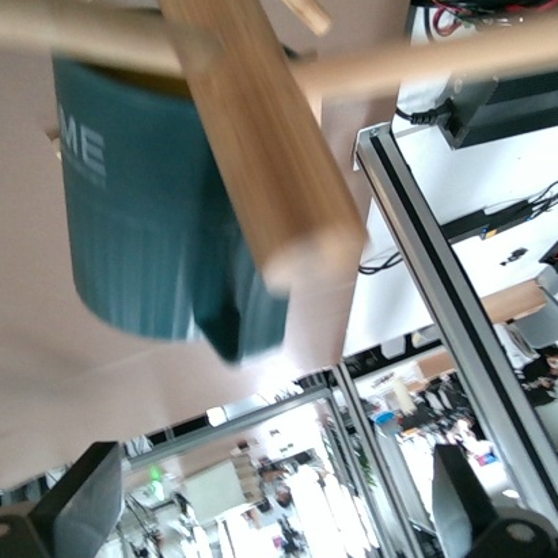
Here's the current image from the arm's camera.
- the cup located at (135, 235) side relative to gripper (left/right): Left.
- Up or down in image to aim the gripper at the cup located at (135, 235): Up.
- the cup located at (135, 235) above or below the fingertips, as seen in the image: Above.
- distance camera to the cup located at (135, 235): 16.0 centimetres.
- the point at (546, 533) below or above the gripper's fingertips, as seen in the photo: Below.
